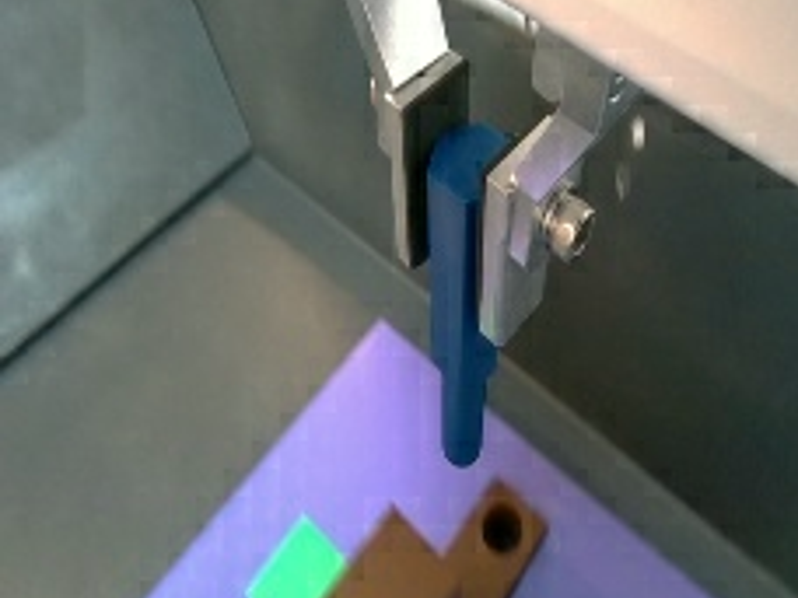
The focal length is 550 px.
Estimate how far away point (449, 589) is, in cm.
16.9
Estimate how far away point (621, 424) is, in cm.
32.8
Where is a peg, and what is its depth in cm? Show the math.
Pixel: (456, 305)
Opposite edges: (452, 462), (468, 127)
Apparent size = √((468 − 452)² + (462 − 127)²) = 335 px
Actual size ≈ 9.7 cm
Depth = focal length × actual size ÷ apparent size = 550 × 9.7 ÷ 335 = 15.9 cm
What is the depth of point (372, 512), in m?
0.27
